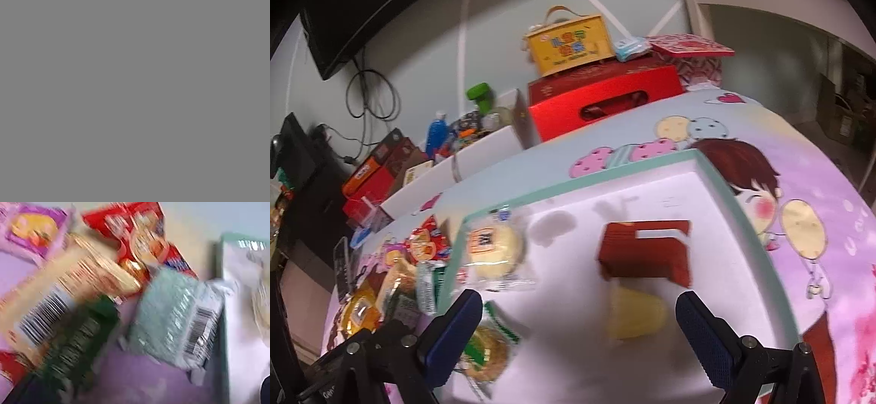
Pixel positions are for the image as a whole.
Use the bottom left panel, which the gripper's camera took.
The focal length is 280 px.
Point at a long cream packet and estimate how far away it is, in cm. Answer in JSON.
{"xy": [61, 301], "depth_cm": 16.8}
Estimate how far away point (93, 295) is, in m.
0.181
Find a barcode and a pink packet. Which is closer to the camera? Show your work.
Barcode: at (201, 333), depth ~ 17.3 cm
Pink packet: at (20, 226), depth ~ 21.0 cm
Comparison: 17.3 < 21.0
Closer to the camera: barcode
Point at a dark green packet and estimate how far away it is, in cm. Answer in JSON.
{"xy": [79, 351], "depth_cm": 14.8}
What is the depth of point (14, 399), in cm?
8.3
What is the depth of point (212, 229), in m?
0.288
